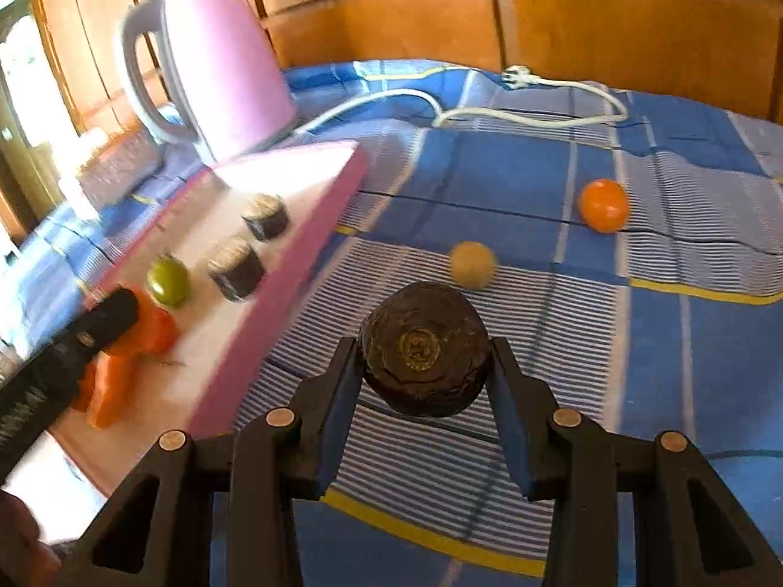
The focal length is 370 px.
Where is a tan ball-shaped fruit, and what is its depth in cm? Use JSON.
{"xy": [472, 264], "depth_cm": 19.7}
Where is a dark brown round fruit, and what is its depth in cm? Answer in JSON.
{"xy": [423, 348], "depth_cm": 10.7}
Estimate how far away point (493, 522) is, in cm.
10.9
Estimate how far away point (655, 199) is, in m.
0.24
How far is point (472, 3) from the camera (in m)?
0.40
